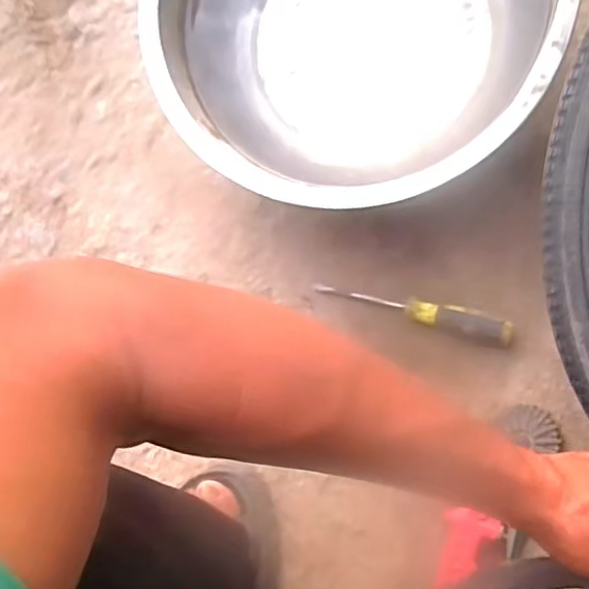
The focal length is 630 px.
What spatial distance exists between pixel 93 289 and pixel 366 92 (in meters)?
0.452

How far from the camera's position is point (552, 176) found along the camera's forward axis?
0.444m

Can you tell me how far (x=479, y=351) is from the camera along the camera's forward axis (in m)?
0.558

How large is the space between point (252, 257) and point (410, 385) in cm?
40.1

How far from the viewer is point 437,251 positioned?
60.5 cm

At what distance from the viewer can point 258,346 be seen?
0.280m

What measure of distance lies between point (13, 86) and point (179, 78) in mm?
270

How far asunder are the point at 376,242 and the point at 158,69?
0.800ft

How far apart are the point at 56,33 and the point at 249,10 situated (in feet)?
0.816

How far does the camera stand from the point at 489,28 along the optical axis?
2.008 feet

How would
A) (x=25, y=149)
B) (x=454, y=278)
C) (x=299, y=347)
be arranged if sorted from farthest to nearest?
1. (x=25, y=149)
2. (x=454, y=278)
3. (x=299, y=347)

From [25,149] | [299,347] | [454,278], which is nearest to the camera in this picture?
[299,347]

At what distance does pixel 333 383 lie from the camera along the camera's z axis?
0.289 meters

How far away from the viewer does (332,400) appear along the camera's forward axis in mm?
288

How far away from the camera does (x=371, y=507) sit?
0.574 m

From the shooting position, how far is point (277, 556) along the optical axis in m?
0.599

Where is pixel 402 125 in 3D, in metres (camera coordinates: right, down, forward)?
(0.110, -0.155, 0.629)

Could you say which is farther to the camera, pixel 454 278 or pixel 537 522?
pixel 454 278

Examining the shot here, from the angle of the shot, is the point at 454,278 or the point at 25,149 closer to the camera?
the point at 454,278

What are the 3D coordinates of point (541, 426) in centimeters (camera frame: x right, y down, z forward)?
(21.3, 11.3, 50.2)

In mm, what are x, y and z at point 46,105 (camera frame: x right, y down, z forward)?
(-256, -195, 818)

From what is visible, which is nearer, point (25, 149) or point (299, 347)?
point (299, 347)

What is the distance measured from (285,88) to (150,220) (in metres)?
0.199
